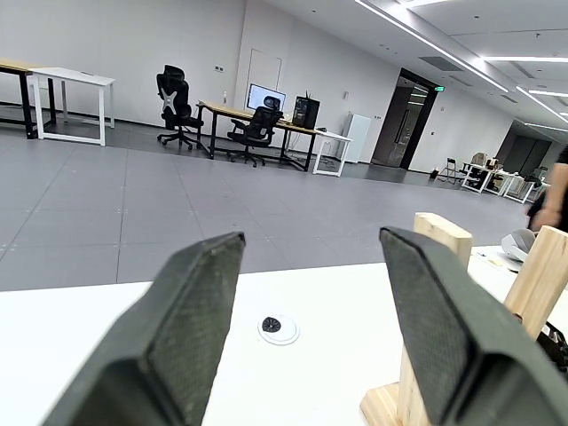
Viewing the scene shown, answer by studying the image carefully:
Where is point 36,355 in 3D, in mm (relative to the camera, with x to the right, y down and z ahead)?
(-274, 134, 276)

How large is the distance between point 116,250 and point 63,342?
139.8 centimetres

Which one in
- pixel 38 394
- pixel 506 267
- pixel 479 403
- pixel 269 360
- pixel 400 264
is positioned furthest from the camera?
pixel 506 267

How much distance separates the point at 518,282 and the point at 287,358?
275mm

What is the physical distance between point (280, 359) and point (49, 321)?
27.6 centimetres

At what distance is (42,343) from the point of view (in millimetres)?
288

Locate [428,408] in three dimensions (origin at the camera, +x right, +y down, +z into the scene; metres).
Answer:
(0.033, 0.047, 0.069)

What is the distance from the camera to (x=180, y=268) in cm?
6.7

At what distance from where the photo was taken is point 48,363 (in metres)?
0.27

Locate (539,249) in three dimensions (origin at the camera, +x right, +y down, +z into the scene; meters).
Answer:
(0.232, 0.023, 0.261)

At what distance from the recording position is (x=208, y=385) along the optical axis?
0.07 metres

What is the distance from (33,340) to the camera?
28.8 cm

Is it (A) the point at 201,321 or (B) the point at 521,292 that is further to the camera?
(B) the point at 521,292

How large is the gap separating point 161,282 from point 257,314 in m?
0.37

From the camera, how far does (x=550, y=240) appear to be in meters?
0.26

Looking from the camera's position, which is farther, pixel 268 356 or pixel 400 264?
pixel 268 356

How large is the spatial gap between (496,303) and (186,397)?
72 mm

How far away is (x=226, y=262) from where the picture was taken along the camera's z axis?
85mm

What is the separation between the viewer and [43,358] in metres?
0.28

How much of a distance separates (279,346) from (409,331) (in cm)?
32.4

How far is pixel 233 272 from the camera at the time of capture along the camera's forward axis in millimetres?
92

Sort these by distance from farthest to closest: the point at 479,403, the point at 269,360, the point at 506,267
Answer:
the point at 506,267
the point at 269,360
the point at 479,403

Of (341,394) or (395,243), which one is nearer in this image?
(395,243)
